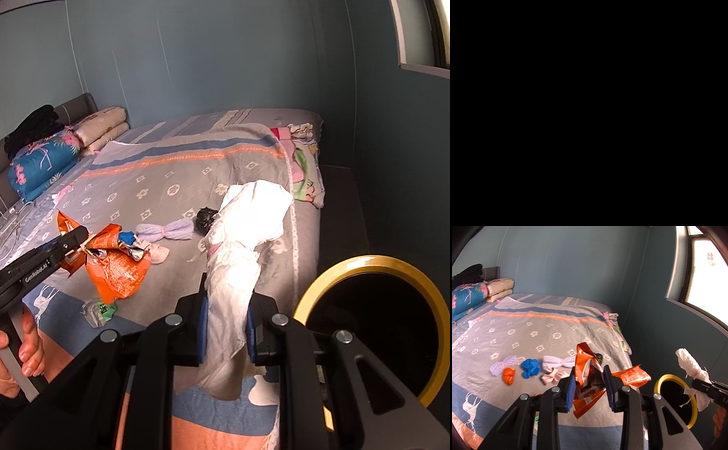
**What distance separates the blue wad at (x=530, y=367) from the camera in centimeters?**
Around 32.6cm.

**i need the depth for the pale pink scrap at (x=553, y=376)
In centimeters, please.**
Around 32.7cm.

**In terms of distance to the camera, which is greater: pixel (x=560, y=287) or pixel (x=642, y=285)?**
Pixel (x=560, y=287).

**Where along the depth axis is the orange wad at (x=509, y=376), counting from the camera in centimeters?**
Around 26.7cm.

